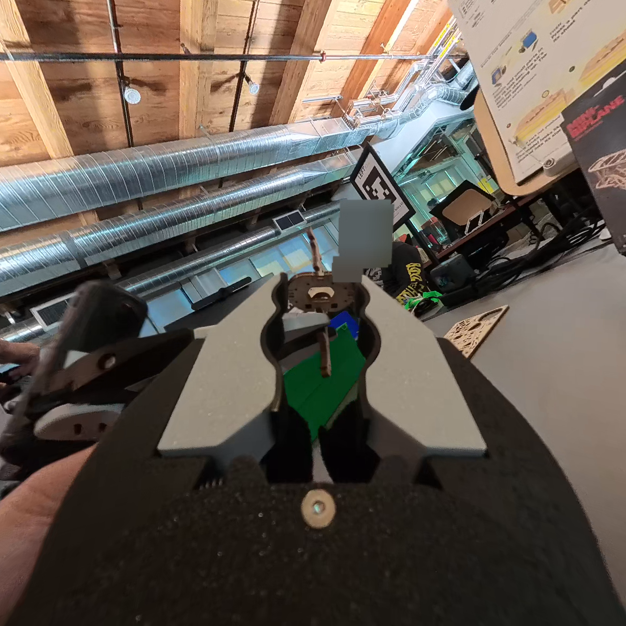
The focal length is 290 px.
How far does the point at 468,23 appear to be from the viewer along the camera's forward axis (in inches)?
20.05

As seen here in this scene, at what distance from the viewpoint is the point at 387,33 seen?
352.5 centimetres

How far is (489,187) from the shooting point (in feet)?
15.536

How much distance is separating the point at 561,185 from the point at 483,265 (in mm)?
1542

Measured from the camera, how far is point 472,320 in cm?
43.6

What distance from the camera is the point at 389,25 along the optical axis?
346.5 cm

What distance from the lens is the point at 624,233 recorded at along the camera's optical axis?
0.929 feet

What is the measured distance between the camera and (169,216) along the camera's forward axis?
343.7 centimetres

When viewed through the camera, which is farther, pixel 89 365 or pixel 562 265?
pixel 562 265

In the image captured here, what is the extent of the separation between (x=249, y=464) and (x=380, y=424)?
0.100 ft

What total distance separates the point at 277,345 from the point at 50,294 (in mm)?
5281

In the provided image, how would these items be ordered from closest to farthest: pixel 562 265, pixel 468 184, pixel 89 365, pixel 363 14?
pixel 89 365
pixel 562 265
pixel 468 184
pixel 363 14

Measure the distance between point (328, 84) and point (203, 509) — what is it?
5.102 meters

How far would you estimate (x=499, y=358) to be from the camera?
0.290 meters

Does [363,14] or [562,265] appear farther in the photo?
[363,14]

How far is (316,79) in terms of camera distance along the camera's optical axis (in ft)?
12.442

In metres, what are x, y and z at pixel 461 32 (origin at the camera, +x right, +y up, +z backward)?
(0.278, 0.520, -0.521)

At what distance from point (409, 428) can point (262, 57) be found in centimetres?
339.7

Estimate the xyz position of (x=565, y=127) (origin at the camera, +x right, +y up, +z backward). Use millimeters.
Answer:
(306, 223, -336)

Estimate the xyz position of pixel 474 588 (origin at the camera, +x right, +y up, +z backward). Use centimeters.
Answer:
(2.3, -3.9, -4.1)

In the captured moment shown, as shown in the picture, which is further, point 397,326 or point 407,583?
point 397,326

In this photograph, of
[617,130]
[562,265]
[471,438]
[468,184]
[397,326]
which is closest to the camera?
[471,438]

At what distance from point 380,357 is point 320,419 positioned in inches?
15.32
